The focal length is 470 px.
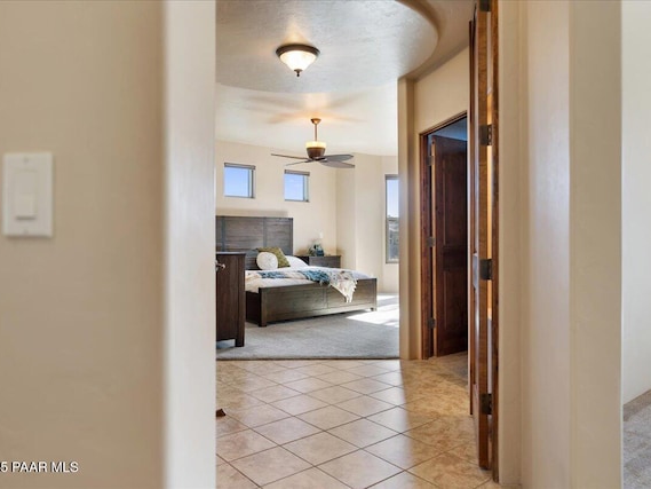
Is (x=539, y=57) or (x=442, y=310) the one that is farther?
(x=442, y=310)

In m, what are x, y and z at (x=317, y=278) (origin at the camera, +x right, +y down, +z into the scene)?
(-0.11, 0.48, 6.52)

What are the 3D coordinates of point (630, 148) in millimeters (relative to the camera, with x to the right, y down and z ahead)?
(2072, -652, 3147)

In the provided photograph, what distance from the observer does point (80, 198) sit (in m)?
0.64

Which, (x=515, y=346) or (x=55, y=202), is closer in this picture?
(x=55, y=202)

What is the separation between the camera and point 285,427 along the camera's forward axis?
2.72 m

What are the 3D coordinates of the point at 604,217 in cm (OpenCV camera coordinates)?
(78, -8, 130)

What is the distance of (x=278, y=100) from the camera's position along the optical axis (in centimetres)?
549

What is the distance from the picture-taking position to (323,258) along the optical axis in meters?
8.87

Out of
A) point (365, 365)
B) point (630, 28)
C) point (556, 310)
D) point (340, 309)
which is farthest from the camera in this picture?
point (340, 309)

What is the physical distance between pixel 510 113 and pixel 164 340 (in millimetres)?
1842

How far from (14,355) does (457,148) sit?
14.2 ft

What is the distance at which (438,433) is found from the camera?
2593mm

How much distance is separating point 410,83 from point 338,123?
2629mm

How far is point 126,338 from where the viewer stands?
0.64 meters

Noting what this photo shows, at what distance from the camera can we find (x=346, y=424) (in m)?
2.76

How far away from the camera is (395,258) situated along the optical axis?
31.6 feet

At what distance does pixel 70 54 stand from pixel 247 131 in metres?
6.82

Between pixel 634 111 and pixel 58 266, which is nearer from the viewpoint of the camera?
pixel 58 266

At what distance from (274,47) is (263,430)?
268 centimetres

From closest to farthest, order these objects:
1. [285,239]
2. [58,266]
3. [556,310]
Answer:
[58,266], [556,310], [285,239]

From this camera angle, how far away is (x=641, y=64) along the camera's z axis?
324 cm

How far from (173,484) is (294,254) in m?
8.27
